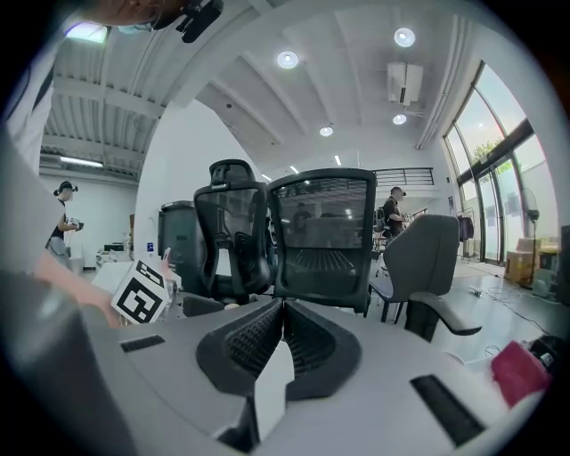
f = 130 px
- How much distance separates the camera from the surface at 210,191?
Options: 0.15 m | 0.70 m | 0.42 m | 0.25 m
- 0.70 m
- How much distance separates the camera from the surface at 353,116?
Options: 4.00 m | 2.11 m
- 4.00 m
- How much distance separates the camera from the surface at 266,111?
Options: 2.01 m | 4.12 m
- 4.12 m
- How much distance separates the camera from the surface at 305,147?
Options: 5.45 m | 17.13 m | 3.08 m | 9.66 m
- 5.45 m
